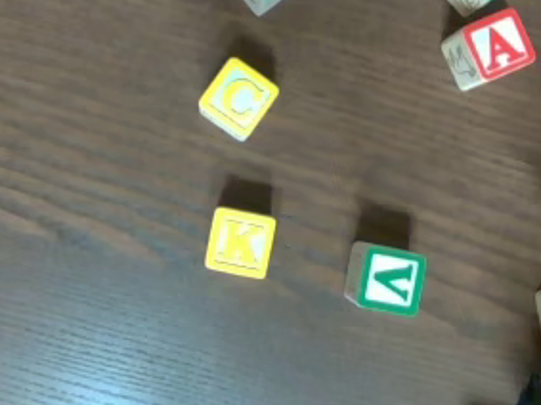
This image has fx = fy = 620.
Q1. Would a 0.049 m slot accommodate the yellow-faced cube at (243, 230) widthwise?
A1. yes

